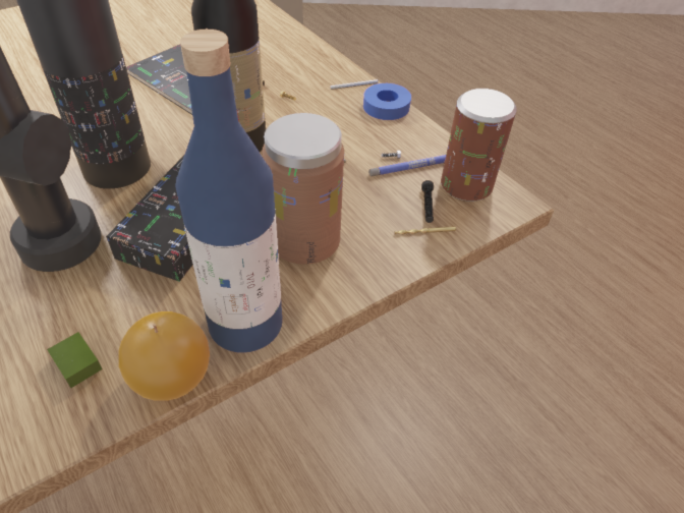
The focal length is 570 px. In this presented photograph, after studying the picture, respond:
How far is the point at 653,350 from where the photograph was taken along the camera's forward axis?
5.661ft

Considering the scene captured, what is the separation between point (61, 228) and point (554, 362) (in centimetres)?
145.2

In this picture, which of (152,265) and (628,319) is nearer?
(152,265)

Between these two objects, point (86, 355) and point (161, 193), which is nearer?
point (86, 355)

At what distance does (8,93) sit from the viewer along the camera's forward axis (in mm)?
489

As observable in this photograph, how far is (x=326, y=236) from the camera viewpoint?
24.08 inches

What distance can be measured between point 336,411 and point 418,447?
23.3 centimetres

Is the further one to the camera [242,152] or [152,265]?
[152,265]

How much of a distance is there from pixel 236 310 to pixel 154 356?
0.080 m

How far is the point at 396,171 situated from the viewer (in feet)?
2.467

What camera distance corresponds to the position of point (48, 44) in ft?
1.885

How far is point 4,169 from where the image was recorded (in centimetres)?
52.1

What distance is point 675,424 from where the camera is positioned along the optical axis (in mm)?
1565

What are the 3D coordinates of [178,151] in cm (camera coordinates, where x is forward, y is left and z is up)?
(77.2, 22.3, 14.3)

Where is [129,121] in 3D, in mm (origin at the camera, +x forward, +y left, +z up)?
(674, 253, 161)

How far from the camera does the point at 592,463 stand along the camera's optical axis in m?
1.482

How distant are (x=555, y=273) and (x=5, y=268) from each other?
1686 millimetres
